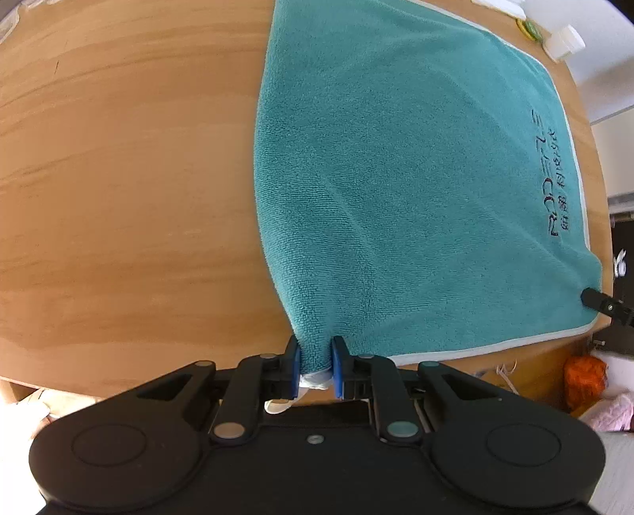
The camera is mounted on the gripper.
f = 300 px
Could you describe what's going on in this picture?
A black gripper is holding the corner of a teal towel with white edging, which is spread over a light wooden table. Another dark gripper seems to reach in from the right, near the towel's other corner. A small white object sits toward the far edge of the table, and some orange and pink items are visible below on the right.
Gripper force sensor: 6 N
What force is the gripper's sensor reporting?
The gripper's force sensor reads 6 N.
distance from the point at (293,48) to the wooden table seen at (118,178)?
Approximately 146 mm
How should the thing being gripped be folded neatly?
Hold two corners and keep it taut.
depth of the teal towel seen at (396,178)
Approximately 181 mm
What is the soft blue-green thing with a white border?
A towel.
